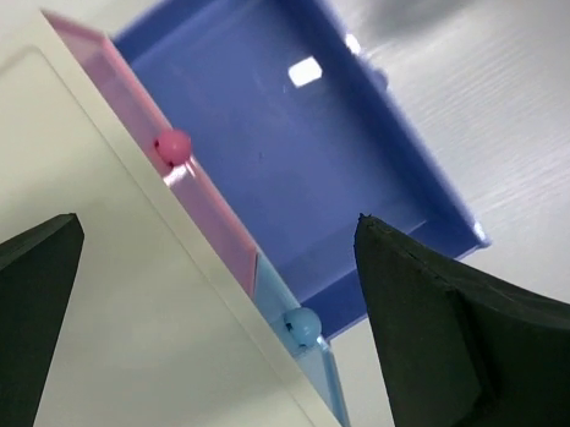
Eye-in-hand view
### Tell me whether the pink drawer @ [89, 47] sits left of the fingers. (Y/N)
Y

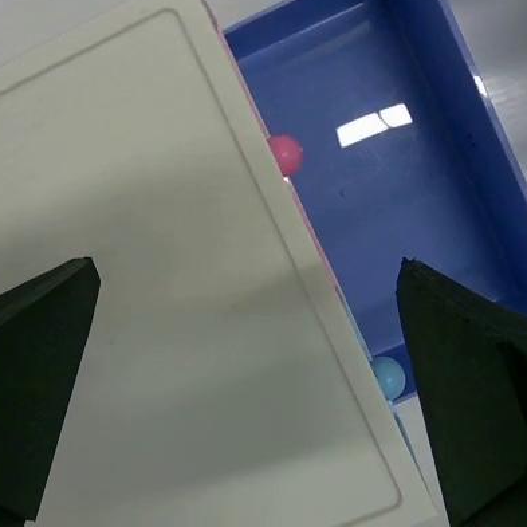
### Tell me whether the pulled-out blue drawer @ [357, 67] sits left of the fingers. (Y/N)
N

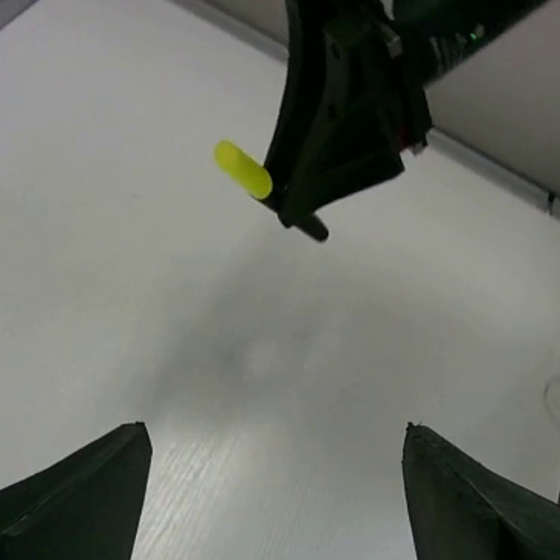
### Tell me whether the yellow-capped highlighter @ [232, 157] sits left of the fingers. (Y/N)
Y

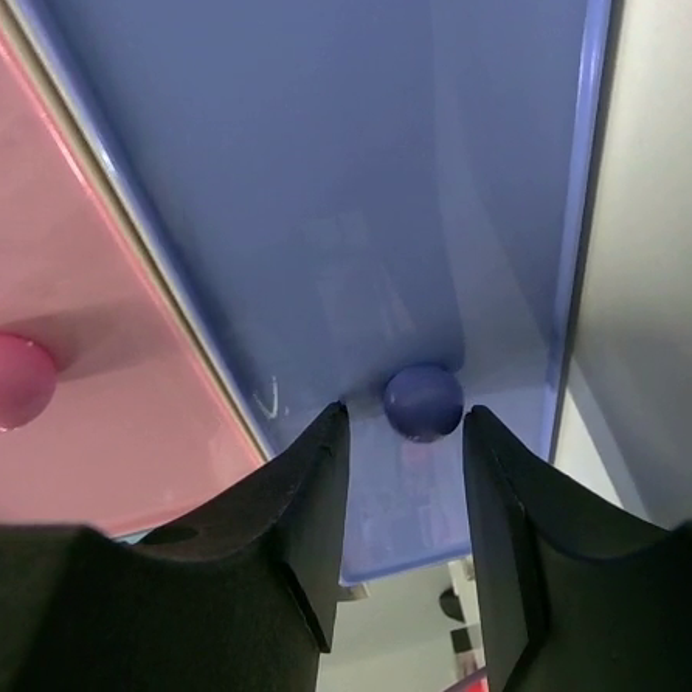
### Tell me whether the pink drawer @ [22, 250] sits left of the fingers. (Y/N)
Y

